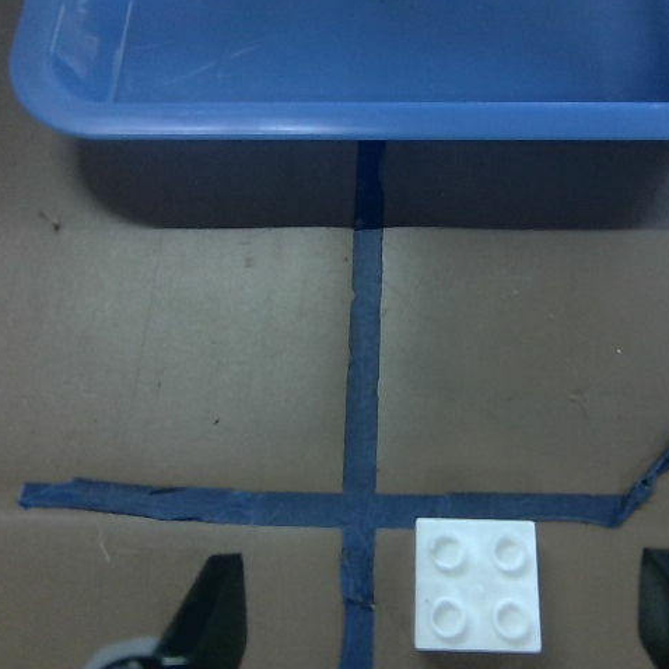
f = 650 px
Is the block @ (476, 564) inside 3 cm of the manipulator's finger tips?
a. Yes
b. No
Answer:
a.
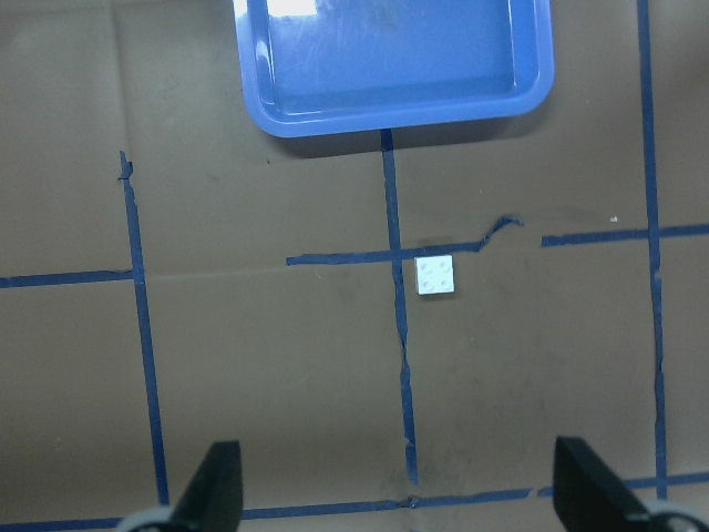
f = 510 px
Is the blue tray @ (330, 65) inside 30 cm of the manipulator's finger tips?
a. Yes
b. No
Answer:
b.
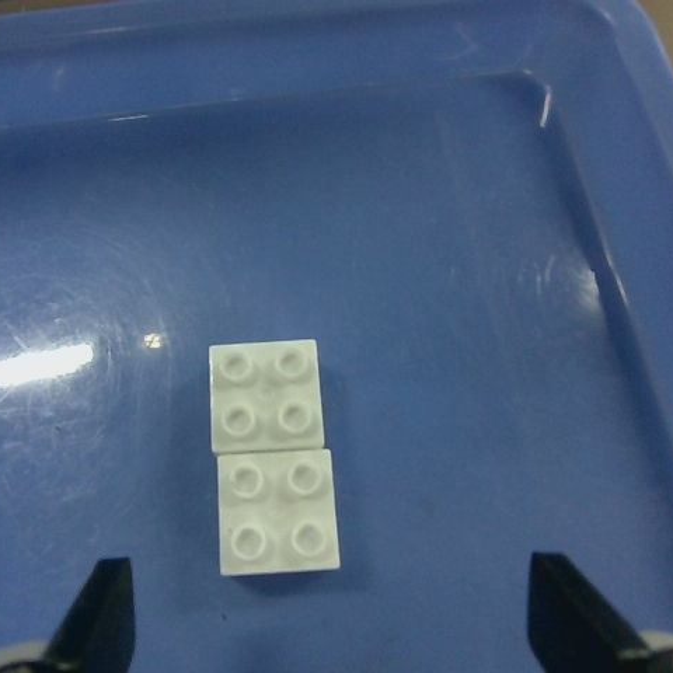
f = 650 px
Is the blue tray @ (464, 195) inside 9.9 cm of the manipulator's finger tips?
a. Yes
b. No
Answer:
b.
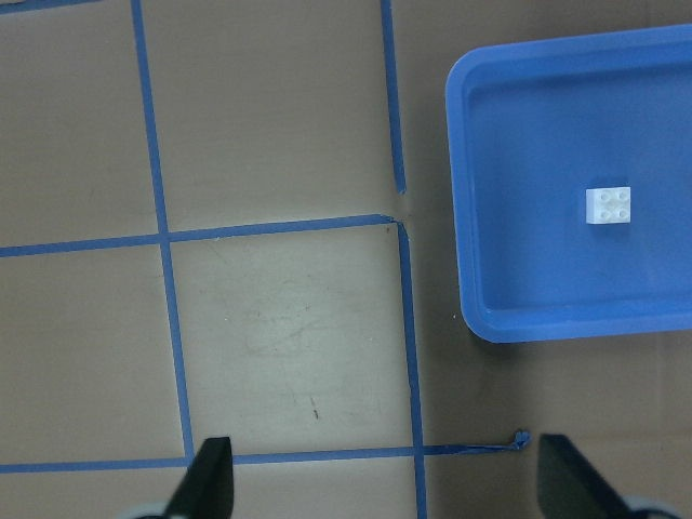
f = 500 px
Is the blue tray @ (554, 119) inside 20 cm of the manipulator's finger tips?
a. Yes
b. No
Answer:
b.
